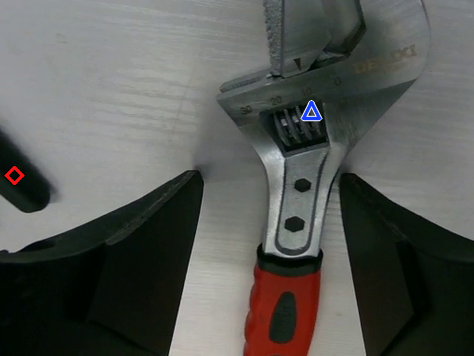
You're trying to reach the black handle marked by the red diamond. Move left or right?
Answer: The black handle marked by the red diamond? left.
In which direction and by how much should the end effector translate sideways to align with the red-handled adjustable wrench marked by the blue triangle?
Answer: Roughly 14 millimeters to the right.
